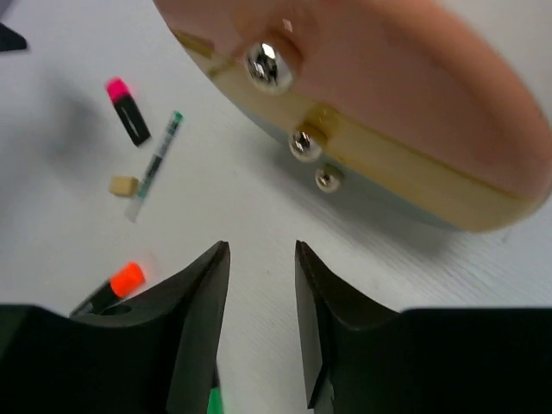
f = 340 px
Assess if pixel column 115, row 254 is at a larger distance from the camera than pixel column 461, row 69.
yes
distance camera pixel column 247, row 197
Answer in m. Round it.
0.36 metres
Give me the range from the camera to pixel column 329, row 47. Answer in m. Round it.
0.11 metres
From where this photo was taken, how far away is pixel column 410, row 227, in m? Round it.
0.30 metres
